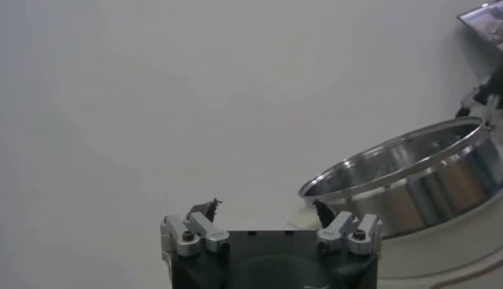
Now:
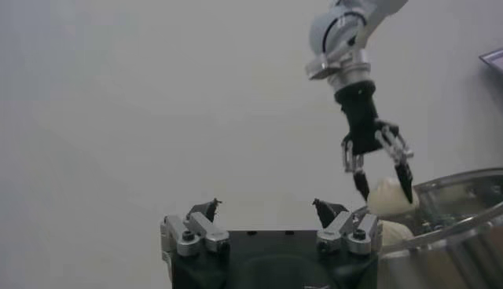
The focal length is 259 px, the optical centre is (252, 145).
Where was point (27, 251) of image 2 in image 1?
[10, 220]
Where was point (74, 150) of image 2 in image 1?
[48, 118]
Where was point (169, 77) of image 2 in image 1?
[143, 39]
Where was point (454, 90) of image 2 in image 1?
[431, 51]
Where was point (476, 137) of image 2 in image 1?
[448, 97]
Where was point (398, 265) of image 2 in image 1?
[364, 204]
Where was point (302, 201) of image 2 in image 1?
[282, 162]
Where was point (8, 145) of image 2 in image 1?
out of view
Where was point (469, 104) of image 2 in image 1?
[444, 65]
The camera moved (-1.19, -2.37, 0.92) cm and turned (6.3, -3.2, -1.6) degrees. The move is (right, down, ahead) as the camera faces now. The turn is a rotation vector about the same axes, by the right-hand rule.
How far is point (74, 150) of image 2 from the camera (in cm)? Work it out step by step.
Match in image 1: (48, 118)
Lens distortion: small
Corrected for the turn = (48, 118) rotated by (-6.3, 3.2, 1.6) degrees = (72, 142)
Disparity in y = 142 − 150 = -8 px, too small to triangulate
Depth ≈ 67.4 cm
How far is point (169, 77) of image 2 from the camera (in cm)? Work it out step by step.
Match in image 1: (143, 39)
Lens distortion: small
Corrected for the turn = (143, 39) rotated by (-6.3, 3.2, 1.6) degrees = (166, 70)
Disparity in y = 70 − 77 = -7 px, too small to triangulate
Depth ≈ 74.7 cm
